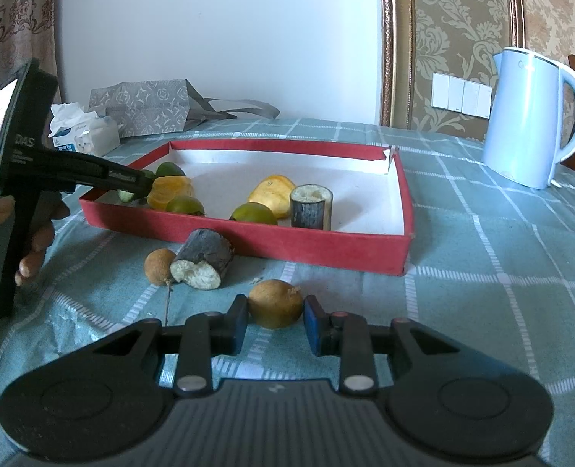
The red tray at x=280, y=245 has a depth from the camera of 202 mm.
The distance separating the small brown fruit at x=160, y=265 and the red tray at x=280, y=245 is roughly 86 mm.
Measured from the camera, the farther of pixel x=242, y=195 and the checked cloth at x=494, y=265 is pixel x=242, y=195.
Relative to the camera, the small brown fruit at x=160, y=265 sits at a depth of 183 mm.
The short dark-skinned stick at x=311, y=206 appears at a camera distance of 218 mm.
